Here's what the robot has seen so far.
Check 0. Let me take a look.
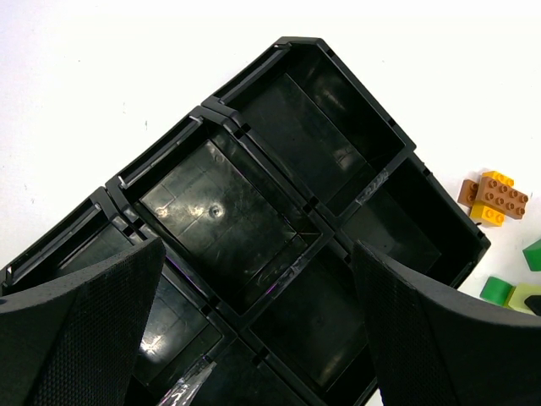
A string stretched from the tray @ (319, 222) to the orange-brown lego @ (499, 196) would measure 25.8 centimeters.
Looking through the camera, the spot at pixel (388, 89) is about 41.6 centimeters away.
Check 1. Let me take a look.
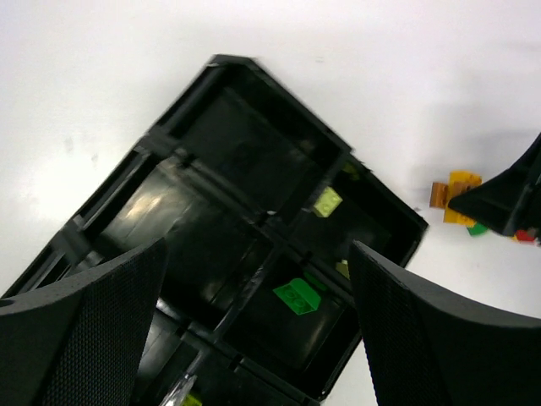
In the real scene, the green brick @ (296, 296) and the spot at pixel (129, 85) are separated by 30.7 centimeters, point to point.
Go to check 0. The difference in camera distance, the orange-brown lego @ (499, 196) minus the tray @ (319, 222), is 10.2 centimeters.
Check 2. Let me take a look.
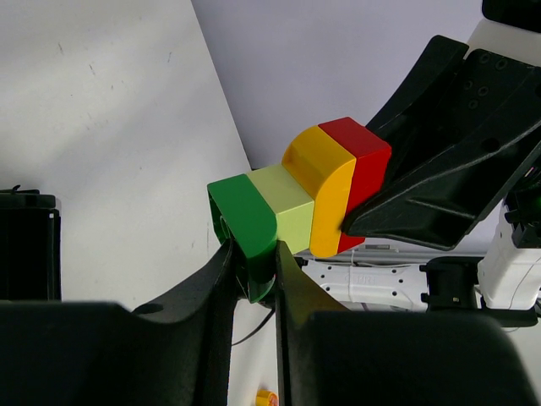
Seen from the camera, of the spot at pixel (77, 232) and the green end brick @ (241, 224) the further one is the spot at pixel (77, 232).
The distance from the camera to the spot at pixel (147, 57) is 44.1 centimeters.
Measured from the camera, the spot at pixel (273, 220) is 13.6 centimeters away.
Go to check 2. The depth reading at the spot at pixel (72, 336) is 3.2 centimeters.
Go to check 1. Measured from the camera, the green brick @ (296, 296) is 39.3 centimeters away.
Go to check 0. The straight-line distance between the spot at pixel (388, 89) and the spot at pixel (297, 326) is 31.1 centimeters.
